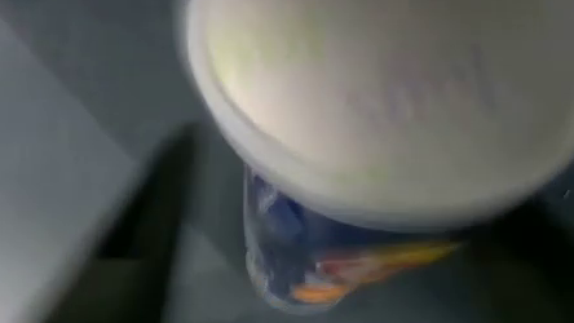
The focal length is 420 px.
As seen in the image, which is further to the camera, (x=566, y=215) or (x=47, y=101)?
(x=47, y=101)

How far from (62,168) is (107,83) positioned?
0.236 feet

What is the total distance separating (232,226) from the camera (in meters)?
0.263

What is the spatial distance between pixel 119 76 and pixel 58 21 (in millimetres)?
84

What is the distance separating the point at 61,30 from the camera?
0.338 meters

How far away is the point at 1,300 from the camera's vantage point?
24.5 centimetres

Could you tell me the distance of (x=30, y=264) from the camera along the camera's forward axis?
25.4cm

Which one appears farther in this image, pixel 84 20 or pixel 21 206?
pixel 84 20

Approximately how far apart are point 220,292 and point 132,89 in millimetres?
162

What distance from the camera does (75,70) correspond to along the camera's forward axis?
1.050 ft

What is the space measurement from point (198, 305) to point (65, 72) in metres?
0.204

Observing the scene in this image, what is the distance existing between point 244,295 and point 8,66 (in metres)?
0.253

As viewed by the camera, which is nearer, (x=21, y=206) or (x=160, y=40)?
(x=21, y=206)

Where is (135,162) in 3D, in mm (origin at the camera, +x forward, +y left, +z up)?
(284, 102, -1)

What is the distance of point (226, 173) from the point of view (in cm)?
27.9

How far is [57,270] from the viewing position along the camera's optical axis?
9.91 inches

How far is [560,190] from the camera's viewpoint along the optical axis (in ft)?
0.734

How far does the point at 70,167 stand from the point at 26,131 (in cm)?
4.8

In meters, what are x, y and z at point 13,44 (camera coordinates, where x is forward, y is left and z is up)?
(0.332, 0.218, 0.093)

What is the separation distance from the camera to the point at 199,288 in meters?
0.248

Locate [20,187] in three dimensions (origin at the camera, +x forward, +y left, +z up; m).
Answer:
(0.276, 0.175, -0.017)
